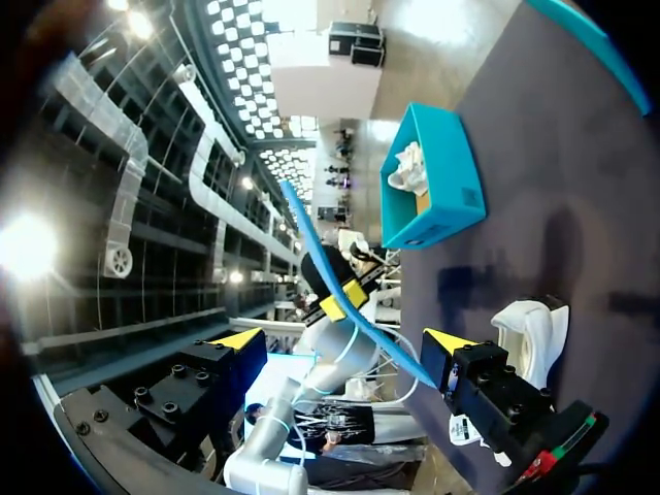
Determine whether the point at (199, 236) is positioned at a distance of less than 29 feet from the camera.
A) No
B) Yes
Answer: B
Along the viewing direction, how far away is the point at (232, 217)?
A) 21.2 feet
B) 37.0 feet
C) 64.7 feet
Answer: A
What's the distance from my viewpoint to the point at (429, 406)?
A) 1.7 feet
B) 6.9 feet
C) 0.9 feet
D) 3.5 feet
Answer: A
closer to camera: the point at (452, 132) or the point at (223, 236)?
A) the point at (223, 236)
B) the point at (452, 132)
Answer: B
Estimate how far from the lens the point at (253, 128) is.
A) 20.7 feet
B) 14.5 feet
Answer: A
